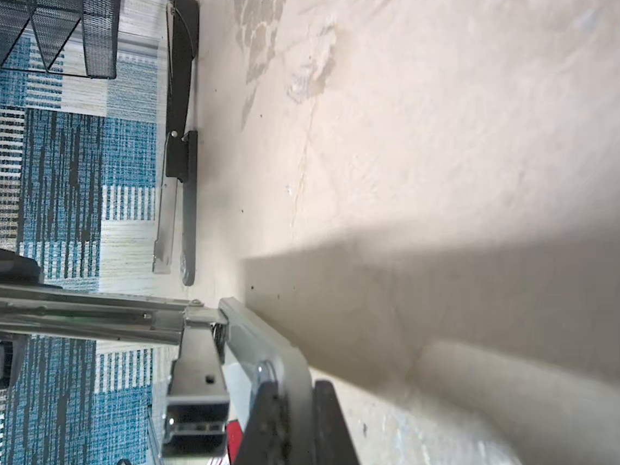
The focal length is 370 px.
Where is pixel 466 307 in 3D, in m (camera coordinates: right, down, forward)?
(0.039, 0.017, 0.096)

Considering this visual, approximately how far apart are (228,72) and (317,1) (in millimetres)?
139

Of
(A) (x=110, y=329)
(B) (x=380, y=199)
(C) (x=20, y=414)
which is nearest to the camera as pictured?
(B) (x=380, y=199)

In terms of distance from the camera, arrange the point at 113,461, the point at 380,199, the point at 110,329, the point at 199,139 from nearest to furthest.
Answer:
1. the point at 380,199
2. the point at 110,329
3. the point at 199,139
4. the point at 113,461

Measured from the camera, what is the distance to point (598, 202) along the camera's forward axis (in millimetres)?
70

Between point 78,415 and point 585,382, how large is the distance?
0.880 meters

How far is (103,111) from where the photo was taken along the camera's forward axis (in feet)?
2.498

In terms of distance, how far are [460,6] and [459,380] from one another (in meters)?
0.090

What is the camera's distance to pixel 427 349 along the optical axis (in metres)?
0.108

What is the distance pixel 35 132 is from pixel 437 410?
0.870m

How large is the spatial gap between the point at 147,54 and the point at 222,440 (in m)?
0.888

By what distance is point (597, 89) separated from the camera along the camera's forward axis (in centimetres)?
6.8

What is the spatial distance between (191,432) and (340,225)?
80 mm

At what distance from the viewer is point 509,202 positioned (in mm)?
84

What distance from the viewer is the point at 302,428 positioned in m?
0.090

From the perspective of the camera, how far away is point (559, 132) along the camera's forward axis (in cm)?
7.4

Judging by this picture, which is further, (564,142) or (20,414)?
(20,414)

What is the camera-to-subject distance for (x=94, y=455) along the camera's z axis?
2.425 feet

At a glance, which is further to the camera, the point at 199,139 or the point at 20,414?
the point at 20,414

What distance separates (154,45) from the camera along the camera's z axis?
0.783 m

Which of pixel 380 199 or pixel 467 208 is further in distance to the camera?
pixel 380 199

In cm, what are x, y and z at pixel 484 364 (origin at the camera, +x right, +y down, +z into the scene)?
(4.1, 2.9, 9.2)

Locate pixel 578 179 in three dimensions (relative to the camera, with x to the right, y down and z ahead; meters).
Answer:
(0.051, -0.010, 0.072)
